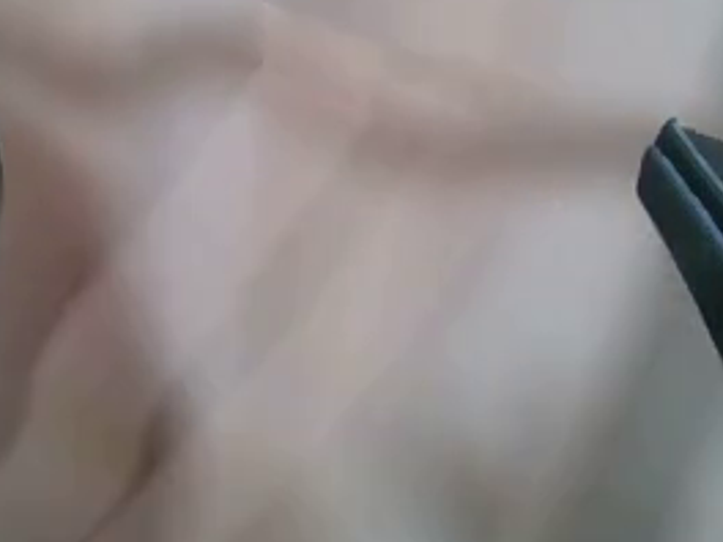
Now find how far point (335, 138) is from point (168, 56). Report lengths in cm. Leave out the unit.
10.4
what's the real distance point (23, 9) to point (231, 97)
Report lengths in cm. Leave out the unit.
12.0
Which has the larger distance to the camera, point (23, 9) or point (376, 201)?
point (376, 201)
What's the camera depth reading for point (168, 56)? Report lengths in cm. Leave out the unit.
46.1
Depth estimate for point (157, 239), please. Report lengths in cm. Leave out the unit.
53.8
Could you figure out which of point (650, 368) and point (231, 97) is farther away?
point (650, 368)
